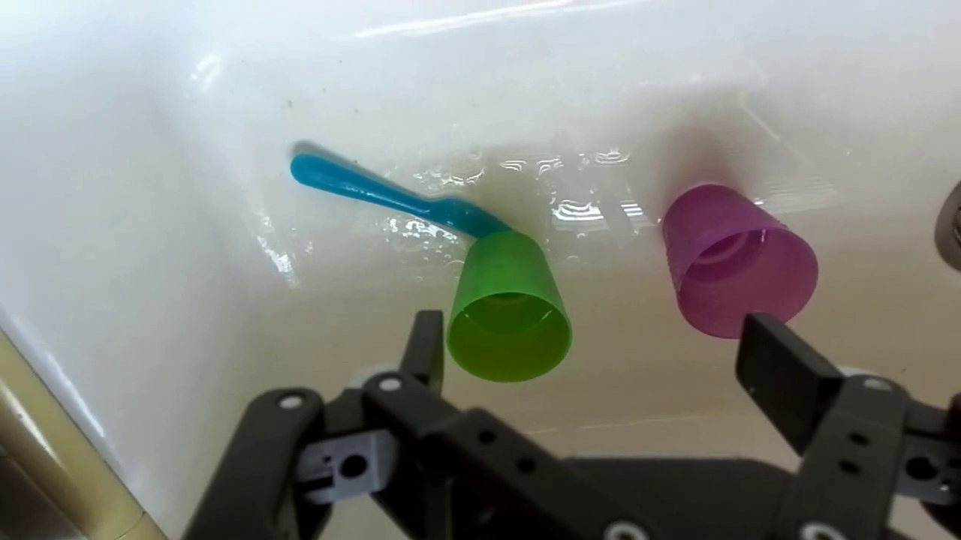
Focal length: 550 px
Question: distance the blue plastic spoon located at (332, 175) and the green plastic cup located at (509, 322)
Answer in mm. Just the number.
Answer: 154

